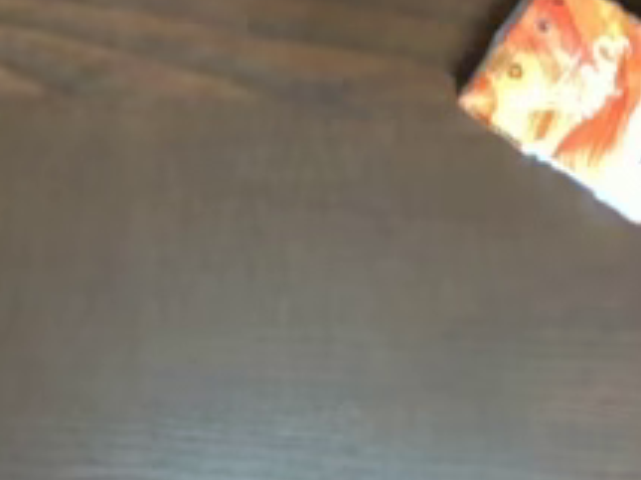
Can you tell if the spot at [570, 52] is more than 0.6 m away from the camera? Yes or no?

no

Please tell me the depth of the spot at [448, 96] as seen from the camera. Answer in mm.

329 mm

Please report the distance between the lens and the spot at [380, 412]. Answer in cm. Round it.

33 cm

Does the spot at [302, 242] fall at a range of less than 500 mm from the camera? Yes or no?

yes

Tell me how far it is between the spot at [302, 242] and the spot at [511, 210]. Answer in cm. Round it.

7 cm

